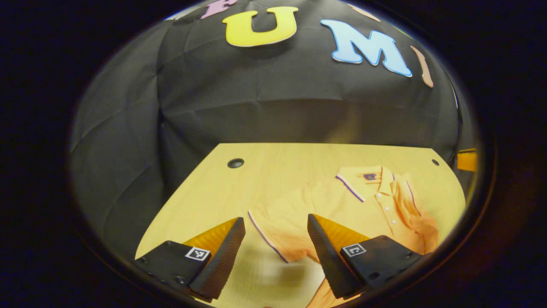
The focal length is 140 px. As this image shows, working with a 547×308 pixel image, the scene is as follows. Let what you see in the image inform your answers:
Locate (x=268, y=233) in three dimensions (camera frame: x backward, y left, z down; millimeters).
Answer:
(-217, 9, 160)

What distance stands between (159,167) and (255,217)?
0.748 metres

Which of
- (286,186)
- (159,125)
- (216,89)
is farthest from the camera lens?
(159,125)

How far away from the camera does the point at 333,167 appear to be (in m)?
0.378

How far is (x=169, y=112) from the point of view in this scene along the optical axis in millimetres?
560

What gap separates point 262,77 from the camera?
439 millimetres

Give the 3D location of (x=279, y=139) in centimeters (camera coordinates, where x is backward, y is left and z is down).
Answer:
(-57.2, -2.7, -8.6)

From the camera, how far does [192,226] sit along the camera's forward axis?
226 mm

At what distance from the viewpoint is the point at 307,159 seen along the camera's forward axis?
17.00 inches

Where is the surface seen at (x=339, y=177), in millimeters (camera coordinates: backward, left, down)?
(-329, -178, 60)

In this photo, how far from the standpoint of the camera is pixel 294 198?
0.958 ft

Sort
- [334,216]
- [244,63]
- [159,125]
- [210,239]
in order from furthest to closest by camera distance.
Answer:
[159,125], [244,63], [334,216], [210,239]

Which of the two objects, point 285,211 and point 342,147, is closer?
point 285,211

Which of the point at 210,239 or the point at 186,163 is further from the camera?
the point at 186,163

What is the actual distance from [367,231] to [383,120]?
0.519 meters

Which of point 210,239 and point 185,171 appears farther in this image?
point 185,171

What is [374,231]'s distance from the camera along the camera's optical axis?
169 mm

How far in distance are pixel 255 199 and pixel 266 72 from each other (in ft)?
1.607

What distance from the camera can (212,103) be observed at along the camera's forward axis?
1.717ft

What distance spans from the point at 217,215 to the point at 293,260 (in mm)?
189

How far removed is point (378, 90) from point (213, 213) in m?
0.730

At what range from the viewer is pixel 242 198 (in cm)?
30.5

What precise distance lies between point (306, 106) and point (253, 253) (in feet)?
1.727
